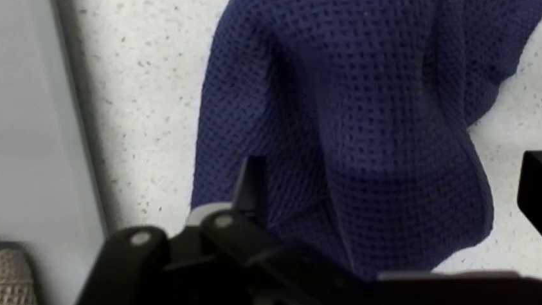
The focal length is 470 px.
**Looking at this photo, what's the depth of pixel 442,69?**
Approximately 7.7 inches.

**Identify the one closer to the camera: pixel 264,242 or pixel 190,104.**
Pixel 264,242.

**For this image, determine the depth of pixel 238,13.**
Approximately 7.2 inches.

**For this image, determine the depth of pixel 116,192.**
Approximately 10.2 inches.

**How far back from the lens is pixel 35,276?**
Approximately 10.7 inches.

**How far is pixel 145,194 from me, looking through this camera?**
Approximately 10.3 inches.

